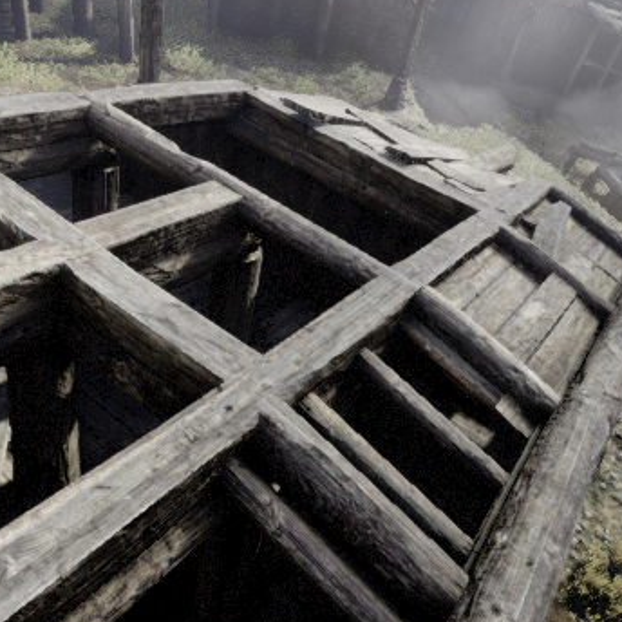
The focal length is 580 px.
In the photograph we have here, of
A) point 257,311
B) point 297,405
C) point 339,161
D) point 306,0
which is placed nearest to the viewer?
point 297,405

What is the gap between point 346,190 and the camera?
844 cm

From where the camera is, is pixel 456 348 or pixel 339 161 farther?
pixel 339 161

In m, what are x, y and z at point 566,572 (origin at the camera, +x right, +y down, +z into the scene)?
(3.50, 3.54, 7.64)

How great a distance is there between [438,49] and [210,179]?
119ft

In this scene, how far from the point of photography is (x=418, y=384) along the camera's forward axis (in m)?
9.03

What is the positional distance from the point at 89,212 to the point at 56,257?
3606 millimetres

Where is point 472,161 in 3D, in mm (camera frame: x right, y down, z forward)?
(2863, -2635, 9687)

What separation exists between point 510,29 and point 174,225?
117 ft

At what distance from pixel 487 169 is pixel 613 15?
107ft

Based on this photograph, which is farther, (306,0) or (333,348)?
(306,0)

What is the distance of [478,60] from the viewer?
117 feet

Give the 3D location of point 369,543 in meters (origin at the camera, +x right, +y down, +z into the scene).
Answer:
(0.41, 1.48, 3.82)

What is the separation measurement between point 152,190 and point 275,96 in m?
3.39

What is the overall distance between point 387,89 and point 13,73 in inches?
529

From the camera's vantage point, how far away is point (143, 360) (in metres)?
4.77

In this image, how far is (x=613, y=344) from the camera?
5.72 m

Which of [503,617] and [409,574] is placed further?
[409,574]

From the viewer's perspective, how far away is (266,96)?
29.7ft

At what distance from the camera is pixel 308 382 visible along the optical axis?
14.7 ft

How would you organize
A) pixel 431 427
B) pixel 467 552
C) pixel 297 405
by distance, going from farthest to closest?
pixel 431 427, pixel 297 405, pixel 467 552

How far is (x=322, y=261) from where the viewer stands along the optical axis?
19.4ft

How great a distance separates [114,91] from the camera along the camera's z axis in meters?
7.78
